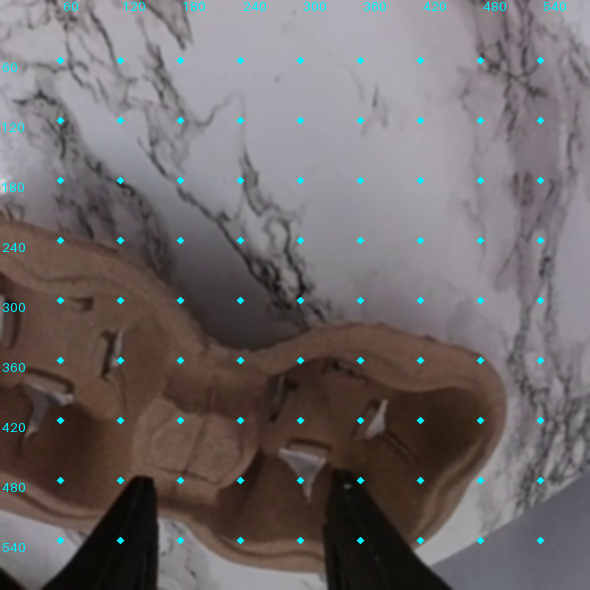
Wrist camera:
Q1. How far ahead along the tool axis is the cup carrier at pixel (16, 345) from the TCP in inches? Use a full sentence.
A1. In the gripper's forward direction, the gap from the tips to the cup carrier at pixel (16, 345) measures 2.8 in.

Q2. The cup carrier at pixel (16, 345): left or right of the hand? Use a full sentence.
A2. Relative to the gripper, the cup carrier at pixel (16, 345) is on the left.

